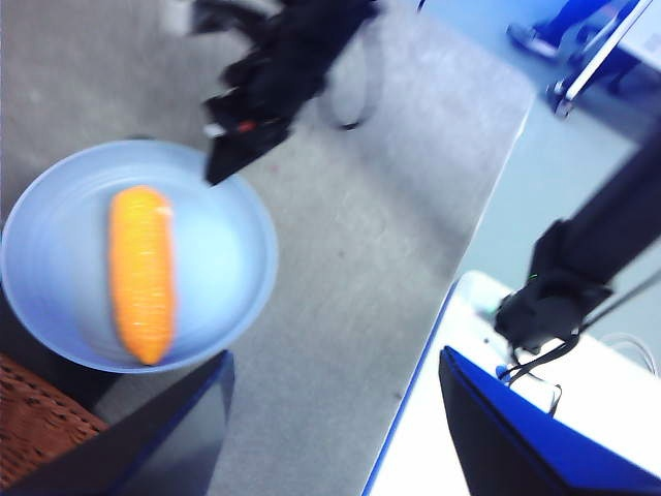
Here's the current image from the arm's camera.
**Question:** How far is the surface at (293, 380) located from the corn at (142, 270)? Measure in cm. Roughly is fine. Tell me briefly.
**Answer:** Best guess: 17 centimeters.

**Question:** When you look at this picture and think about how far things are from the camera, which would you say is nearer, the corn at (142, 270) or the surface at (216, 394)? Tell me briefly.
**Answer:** The surface at (216, 394) sits closer.

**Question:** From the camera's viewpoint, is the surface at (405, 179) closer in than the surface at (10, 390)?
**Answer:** no

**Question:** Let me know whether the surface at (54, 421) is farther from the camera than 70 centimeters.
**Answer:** no

